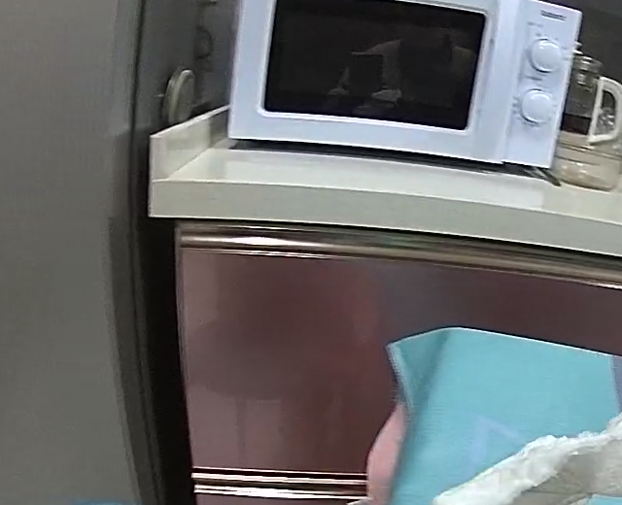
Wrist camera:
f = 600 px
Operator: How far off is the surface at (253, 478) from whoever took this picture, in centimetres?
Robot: 73.7 cm.
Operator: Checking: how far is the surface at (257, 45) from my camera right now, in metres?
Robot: 0.769 m.
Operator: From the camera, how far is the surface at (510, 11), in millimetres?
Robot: 719 mm.
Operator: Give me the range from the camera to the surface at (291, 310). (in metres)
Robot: 0.661 m.
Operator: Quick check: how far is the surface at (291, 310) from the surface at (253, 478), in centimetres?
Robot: 24.4 cm.
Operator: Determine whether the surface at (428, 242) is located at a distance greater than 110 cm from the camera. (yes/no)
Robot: No.
